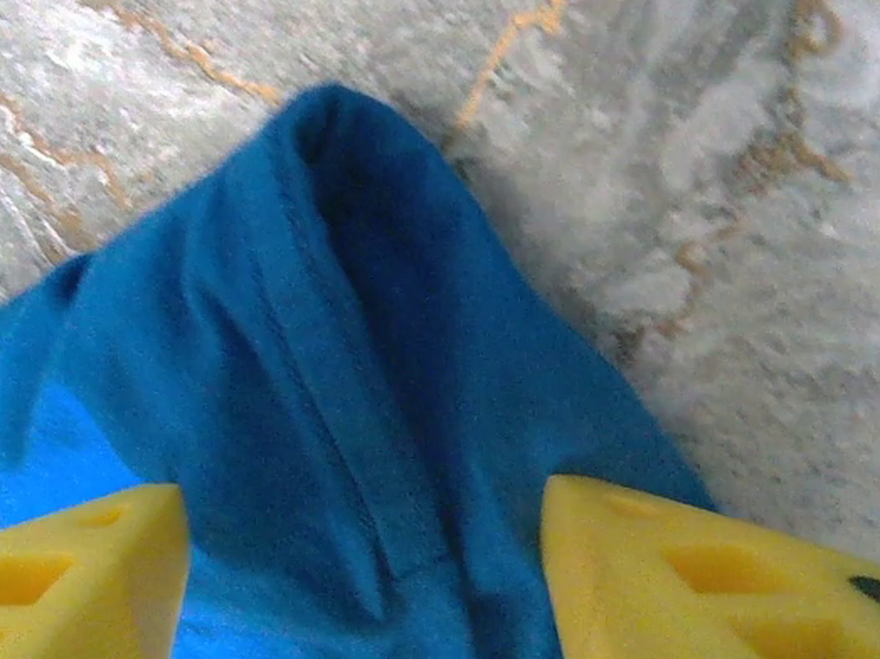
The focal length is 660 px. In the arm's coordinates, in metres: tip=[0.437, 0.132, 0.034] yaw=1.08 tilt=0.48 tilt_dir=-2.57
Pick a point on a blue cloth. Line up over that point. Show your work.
Blue cloth: pixel (312, 345)
Spot straight below the gripper: (366, 508)
Error right in the picture ≈ -0.009 m
Error up in the picture ≈ 0.023 m
Picture right, in the arm's axes = (cos(yaw), sin(yaw)) = (cos(1.08), sin(1.08)) = (0.471, 0.882)
Picture up, in the arm's axes = (-sin(yaw), cos(yaw)) = (-0.882, 0.471)
Move = error right · picture right + error up · picture up = -0.009 · (0.471, 0.882) + 0.023 · (-0.882, 0.471) = (-0.025, 0.003) m
Target = tip + move = (0.437, 0.132) + (-0.025, 0.003) = (0.412, 0.135) m
Distance to move = √((-0.025)² + 0.003²) = 0.025 m
Lined up before the move (within 0.02 m)? 0.025 ≥ 0.02, so no
